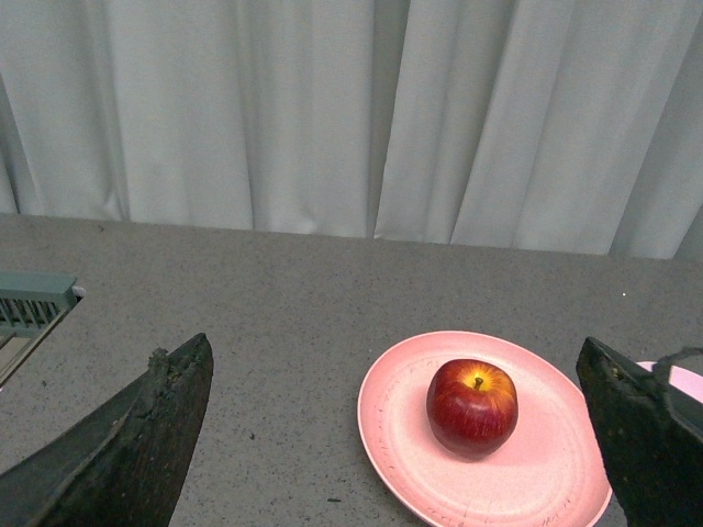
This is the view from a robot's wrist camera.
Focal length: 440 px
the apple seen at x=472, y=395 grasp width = 7.5 centimetres
